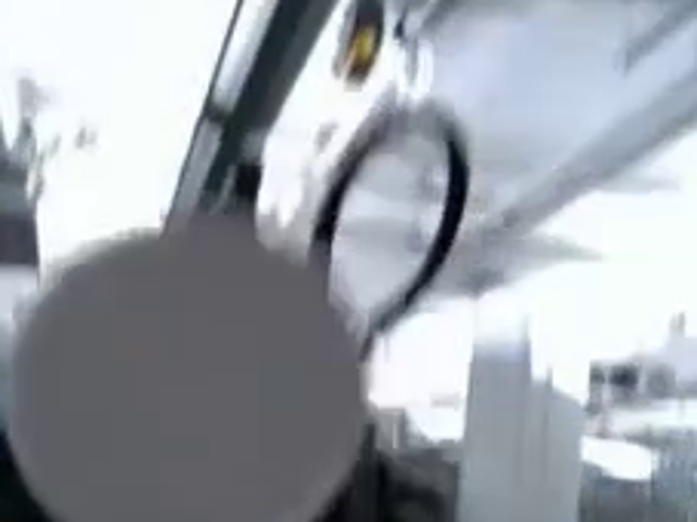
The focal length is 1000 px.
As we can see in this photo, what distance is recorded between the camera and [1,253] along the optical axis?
5026 mm

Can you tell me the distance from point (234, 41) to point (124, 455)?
2.458 meters

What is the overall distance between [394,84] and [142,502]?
3.785 metres

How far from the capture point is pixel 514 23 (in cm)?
362.4

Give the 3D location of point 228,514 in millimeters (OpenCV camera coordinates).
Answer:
(-12, 25, 98)

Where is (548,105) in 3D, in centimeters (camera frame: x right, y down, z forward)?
(70.7, -56.3, 406.7)

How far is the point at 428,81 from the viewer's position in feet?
12.846

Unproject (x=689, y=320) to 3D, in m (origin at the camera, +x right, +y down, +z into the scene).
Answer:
(1.518, 0.297, 5.028)

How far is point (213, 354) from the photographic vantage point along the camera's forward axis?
10.2cm

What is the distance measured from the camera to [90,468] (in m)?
0.095

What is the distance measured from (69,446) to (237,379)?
0.019 meters

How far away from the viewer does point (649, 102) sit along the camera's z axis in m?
3.938

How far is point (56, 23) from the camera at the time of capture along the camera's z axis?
3.565 m

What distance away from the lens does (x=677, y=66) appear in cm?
374.8

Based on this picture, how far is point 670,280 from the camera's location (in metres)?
5.050
